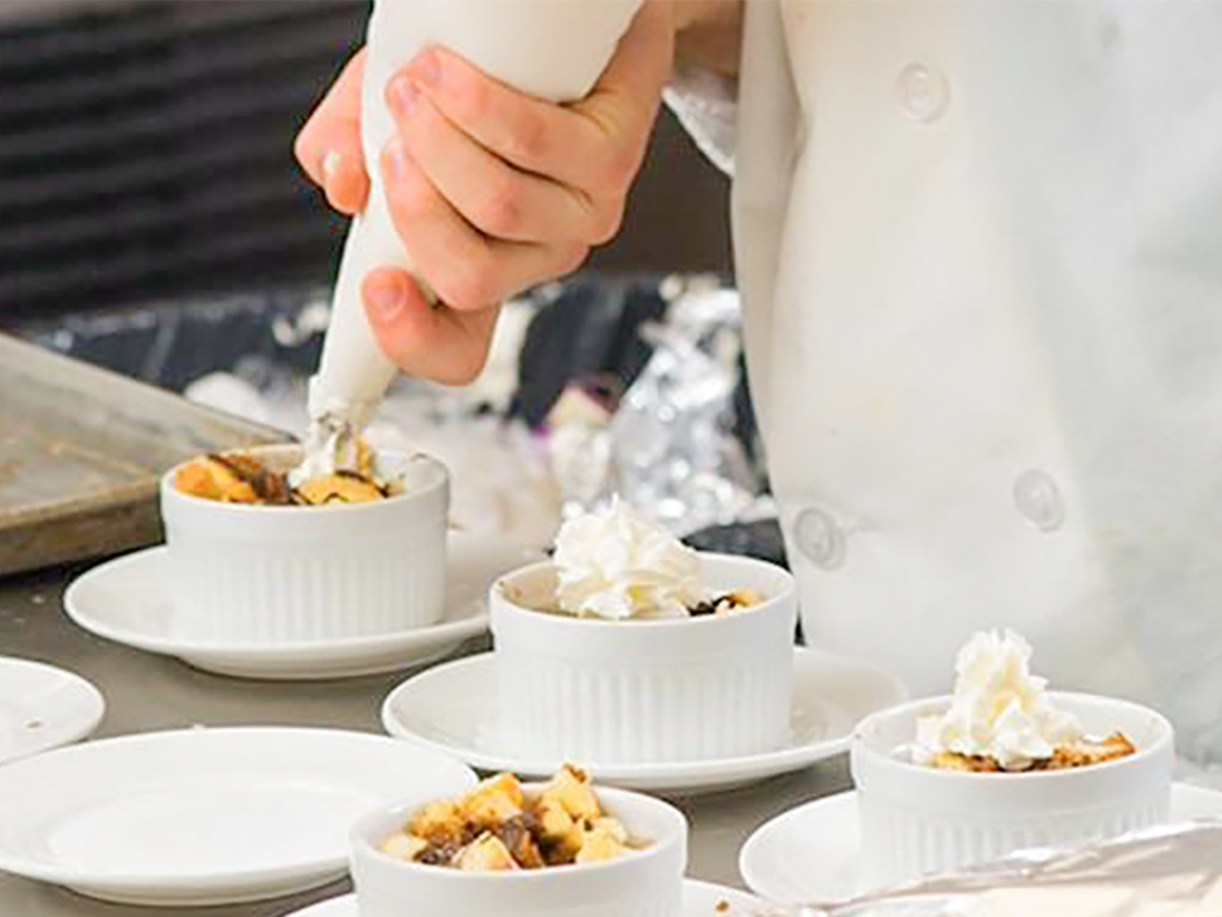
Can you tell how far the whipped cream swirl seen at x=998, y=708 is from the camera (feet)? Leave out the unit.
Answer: 4.1
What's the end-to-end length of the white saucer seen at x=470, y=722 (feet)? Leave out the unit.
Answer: 0.5
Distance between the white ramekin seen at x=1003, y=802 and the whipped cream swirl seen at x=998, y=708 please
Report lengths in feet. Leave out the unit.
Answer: 0.1
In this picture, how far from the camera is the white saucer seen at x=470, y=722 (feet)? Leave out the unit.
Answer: 4.6
